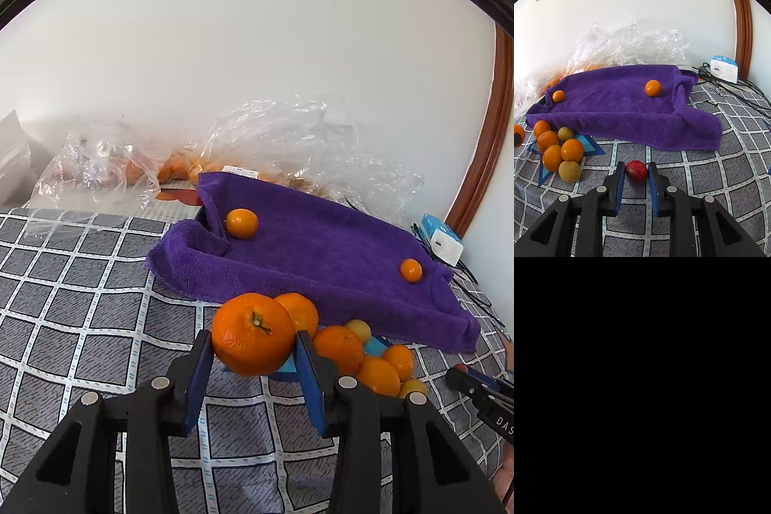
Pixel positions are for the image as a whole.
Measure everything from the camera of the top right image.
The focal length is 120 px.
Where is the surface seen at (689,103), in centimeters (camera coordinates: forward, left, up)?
(21.1, -8.5, 4.5)

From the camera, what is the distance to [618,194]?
7.2 centimetres

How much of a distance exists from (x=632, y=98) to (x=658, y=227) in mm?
202

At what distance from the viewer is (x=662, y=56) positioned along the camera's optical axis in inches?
13.64

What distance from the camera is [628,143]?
0.16m

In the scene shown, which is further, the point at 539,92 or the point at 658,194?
the point at 539,92

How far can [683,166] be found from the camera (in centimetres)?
12.8

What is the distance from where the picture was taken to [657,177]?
0.287ft

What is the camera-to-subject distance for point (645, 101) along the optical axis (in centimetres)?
21.4

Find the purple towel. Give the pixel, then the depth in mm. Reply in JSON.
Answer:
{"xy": [626, 109], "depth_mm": 204}

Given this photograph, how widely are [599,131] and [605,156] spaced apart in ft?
0.12

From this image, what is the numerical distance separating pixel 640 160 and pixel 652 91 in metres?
0.13

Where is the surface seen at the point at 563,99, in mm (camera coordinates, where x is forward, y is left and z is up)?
(263, 198, 75)

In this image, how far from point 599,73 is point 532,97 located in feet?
0.84

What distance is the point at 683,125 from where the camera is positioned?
13.3 cm

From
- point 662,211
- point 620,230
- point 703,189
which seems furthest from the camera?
point 703,189

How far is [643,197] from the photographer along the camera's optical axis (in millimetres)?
109

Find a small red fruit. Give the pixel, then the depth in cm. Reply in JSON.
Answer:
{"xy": [636, 171], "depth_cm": 10.6}
